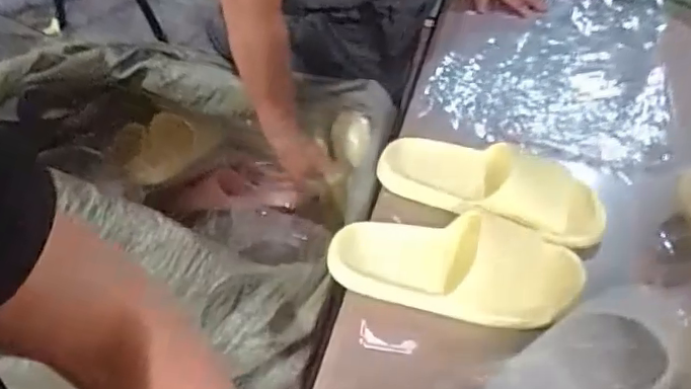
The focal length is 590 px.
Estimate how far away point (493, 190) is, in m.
0.612
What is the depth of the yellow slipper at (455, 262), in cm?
58.0
